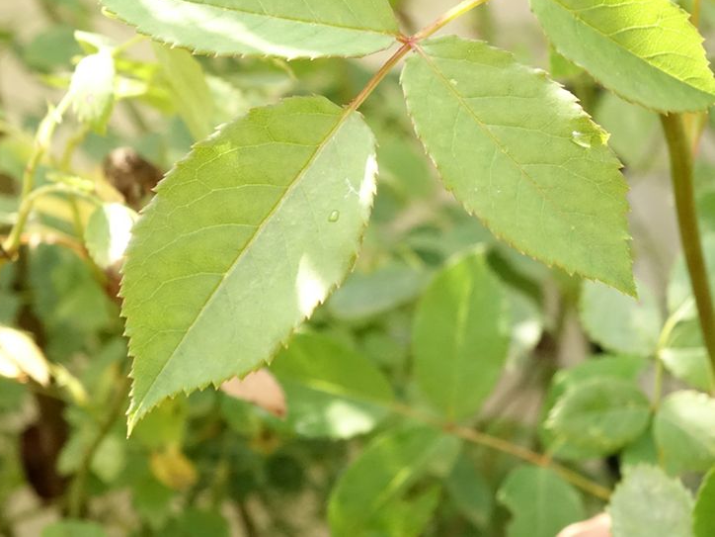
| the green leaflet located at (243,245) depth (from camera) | 0.200 metres |
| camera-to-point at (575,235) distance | 0.200 metres |
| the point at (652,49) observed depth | 0.209 metres |
